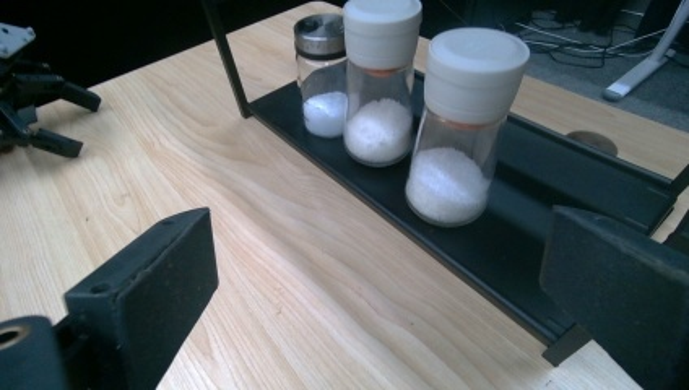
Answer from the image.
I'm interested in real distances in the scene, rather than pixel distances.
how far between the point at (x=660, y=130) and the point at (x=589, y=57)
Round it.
Estimated: 176 cm.
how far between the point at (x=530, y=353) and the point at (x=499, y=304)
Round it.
Estimated: 3 cm.
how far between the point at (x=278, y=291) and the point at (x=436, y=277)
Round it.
Estimated: 12 cm.
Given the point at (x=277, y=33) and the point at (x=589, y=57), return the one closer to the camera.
Pretty sure it's the point at (x=277, y=33).
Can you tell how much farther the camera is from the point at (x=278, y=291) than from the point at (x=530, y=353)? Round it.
by 4 cm
